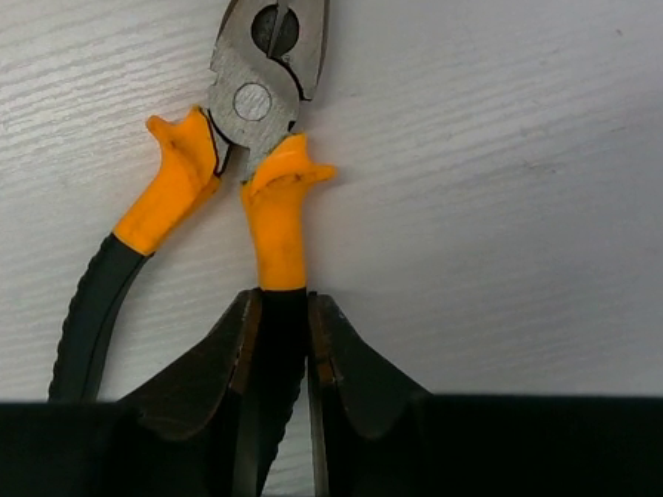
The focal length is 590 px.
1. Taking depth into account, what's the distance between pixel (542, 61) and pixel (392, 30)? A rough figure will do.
Approx. 0.04 meters.
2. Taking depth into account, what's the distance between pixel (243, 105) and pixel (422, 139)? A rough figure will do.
Approx. 0.05 meters.
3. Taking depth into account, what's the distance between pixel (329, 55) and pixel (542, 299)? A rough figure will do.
Approx. 0.08 meters.
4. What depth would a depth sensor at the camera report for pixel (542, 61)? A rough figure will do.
Approx. 0.15 meters.
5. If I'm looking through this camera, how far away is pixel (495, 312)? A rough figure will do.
Approx. 0.16 meters.
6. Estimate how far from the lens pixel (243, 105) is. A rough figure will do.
Approx. 0.13 meters.
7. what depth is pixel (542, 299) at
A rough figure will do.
Approx. 0.16 meters.
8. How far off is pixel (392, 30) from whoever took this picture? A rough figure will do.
Approx. 0.14 meters.
